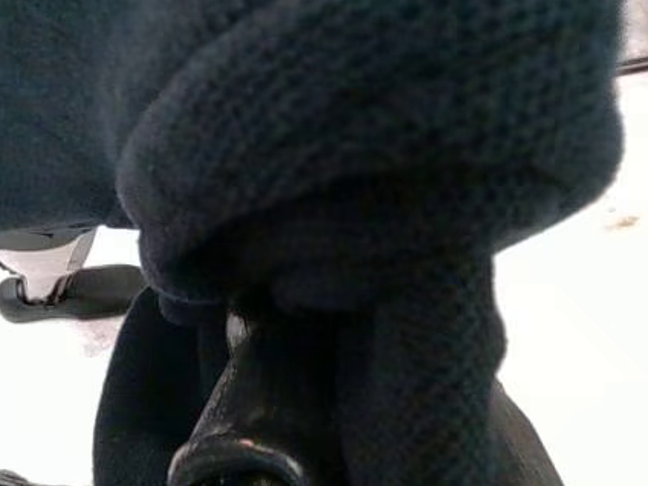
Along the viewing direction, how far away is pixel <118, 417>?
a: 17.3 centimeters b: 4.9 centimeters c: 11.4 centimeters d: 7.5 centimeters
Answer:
c: 11.4 centimeters
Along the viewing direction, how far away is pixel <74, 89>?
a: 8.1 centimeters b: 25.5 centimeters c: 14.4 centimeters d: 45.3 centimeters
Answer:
a: 8.1 centimeters
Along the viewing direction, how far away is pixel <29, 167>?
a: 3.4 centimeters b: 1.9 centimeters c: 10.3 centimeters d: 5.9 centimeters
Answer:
c: 10.3 centimeters
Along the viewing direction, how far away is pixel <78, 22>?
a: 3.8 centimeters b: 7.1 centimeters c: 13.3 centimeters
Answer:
b: 7.1 centimeters
